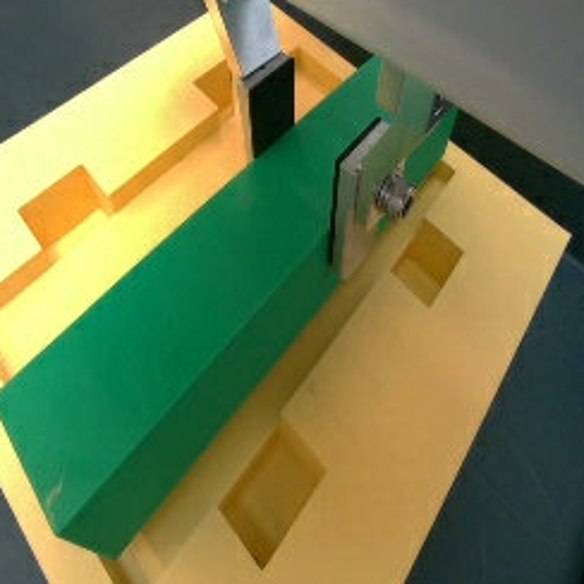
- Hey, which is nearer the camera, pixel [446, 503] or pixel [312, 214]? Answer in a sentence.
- That would be pixel [312, 214].
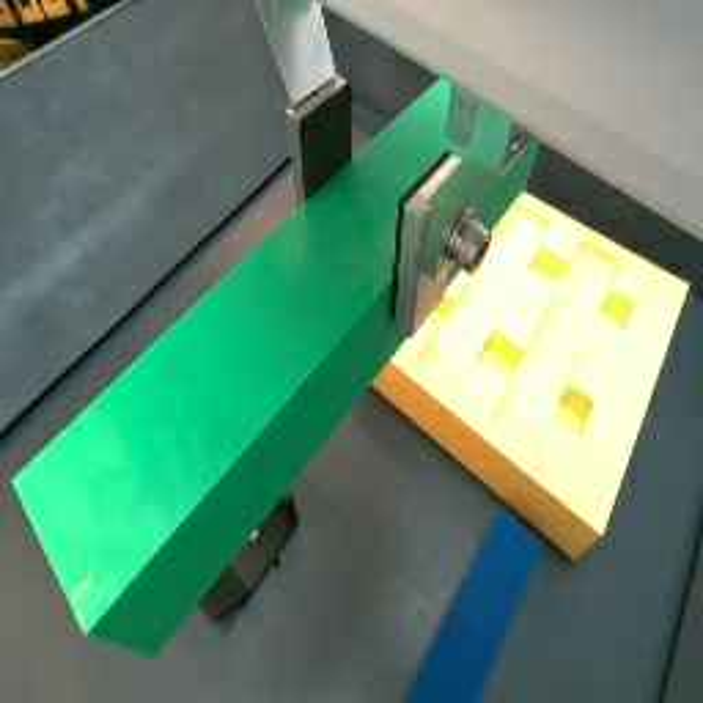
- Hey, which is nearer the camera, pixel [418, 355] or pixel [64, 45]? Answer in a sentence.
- That would be pixel [418, 355].
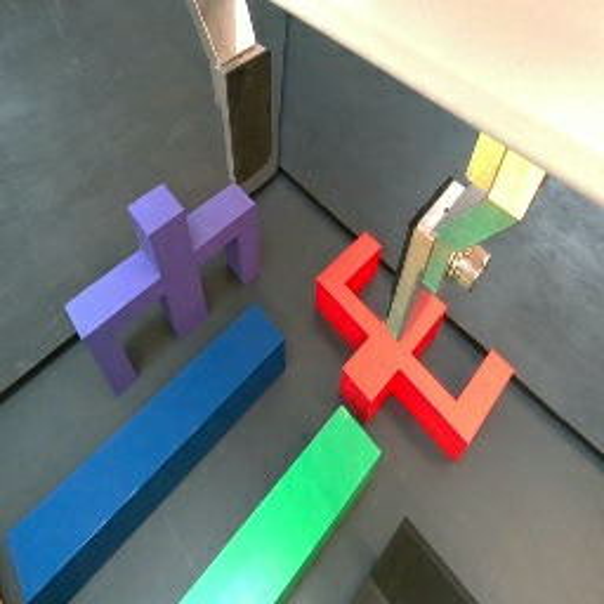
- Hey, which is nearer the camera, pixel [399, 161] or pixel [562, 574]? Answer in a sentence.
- That would be pixel [562, 574].
